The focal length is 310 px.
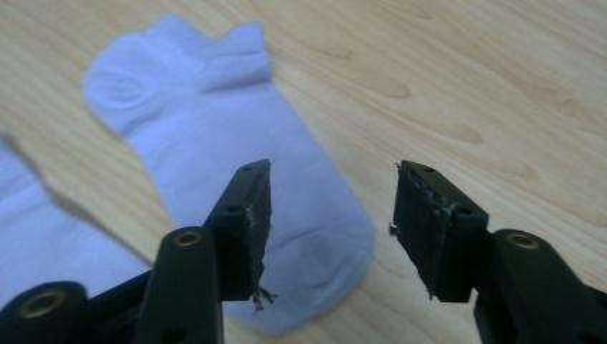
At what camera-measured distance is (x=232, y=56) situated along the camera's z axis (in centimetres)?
17.9

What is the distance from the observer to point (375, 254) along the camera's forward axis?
15.6 cm

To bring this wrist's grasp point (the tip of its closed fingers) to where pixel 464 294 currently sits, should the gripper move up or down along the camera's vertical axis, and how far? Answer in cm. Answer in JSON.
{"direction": "down", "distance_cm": 2.1}

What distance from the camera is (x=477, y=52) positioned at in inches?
8.08

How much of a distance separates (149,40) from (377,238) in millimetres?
170

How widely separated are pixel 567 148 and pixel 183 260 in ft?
0.745

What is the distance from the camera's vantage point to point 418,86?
0.626 feet

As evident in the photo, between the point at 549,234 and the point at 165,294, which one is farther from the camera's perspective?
the point at 549,234

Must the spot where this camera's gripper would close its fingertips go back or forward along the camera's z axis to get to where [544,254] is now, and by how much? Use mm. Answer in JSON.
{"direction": "back", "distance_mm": 50}

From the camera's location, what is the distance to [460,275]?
2.90 inches

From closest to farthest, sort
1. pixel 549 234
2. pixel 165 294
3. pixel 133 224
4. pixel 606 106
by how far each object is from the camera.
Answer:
pixel 165 294 → pixel 133 224 → pixel 549 234 → pixel 606 106

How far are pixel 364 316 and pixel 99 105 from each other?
0.173 m

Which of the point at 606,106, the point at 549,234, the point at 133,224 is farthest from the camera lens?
the point at 606,106

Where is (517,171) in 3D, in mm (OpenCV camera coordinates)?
(125, -1, 180)

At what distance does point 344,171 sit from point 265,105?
0.057 m

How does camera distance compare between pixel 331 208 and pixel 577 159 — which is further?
pixel 577 159

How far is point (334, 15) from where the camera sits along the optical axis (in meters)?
0.202

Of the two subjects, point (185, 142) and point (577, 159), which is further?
point (577, 159)

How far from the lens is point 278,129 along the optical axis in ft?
0.561

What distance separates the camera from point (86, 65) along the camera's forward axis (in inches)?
6.74

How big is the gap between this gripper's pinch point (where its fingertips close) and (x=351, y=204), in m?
0.053

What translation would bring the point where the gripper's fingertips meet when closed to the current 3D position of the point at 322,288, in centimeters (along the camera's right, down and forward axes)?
(0.1, 4.7, 3.5)

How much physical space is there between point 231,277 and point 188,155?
10.0 centimetres

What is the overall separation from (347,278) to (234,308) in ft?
0.179

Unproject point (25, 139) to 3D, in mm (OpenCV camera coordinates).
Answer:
(-139, -17, 154)

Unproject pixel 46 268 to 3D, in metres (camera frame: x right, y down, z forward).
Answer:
(-0.113, 0.042, 0.136)

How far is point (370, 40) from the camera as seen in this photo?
0.198 m
